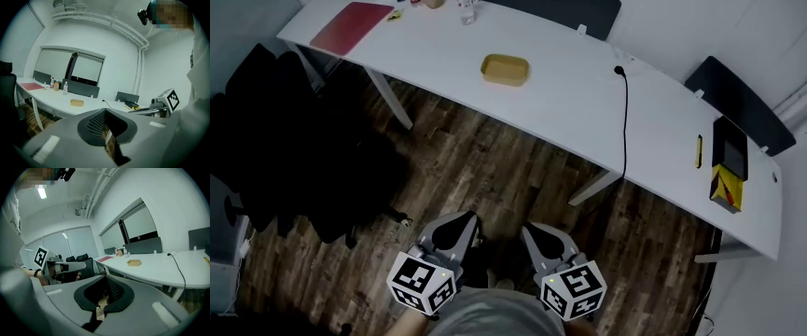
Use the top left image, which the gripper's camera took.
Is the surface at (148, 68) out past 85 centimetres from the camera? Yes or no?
yes
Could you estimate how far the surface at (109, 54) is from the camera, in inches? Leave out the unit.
45.5
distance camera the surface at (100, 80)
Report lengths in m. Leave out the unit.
1.111
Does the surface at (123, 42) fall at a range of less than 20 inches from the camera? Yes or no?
no
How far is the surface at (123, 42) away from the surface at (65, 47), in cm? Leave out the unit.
175.2
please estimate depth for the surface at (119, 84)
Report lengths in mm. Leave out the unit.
1260
